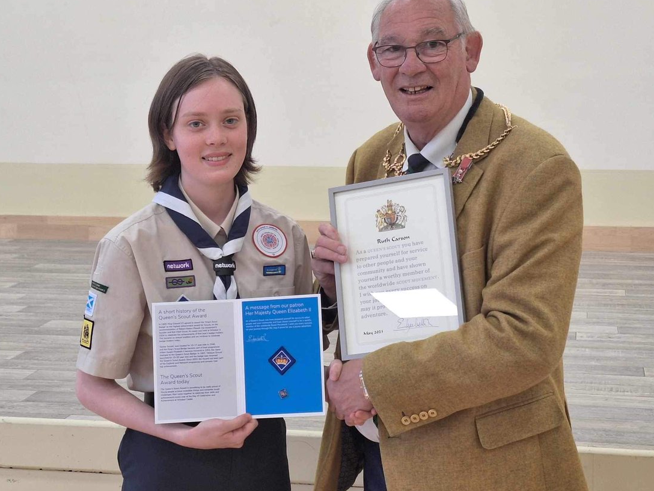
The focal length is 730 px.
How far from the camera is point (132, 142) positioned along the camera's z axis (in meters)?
7.99

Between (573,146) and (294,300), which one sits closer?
(294,300)

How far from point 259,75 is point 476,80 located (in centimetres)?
222

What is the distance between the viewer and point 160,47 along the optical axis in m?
7.73

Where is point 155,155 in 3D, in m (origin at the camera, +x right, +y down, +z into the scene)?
(-0.43, -0.23, 1.85)

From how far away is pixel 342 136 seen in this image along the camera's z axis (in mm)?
7541

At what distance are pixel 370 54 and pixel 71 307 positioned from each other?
4.03m

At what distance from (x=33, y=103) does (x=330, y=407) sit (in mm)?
7315

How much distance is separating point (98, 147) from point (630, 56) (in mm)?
5544

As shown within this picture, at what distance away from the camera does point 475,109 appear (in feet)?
5.68

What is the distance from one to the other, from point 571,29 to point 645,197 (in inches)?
69.2

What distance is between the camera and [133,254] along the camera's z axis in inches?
66.4

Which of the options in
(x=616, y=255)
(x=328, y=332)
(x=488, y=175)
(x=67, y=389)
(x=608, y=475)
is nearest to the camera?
(x=488, y=175)

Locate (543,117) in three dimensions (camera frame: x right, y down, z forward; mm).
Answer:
(2115, -1250, 7129)

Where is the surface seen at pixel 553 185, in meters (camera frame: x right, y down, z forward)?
(0.47, -0.13, 1.53)

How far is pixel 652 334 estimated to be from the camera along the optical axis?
4489mm

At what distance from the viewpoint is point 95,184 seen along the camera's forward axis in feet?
26.5

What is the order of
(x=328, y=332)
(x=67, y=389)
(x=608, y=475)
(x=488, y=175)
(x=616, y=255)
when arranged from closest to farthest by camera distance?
(x=488, y=175) → (x=328, y=332) → (x=608, y=475) → (x=67, y=389) → (x=616, y=255)

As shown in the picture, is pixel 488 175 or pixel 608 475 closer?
pixel 488 175

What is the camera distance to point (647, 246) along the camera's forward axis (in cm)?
697

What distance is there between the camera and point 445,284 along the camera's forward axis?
1603 mm

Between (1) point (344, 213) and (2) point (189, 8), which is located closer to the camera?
(1) point (344, 213)

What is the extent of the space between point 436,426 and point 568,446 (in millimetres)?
303
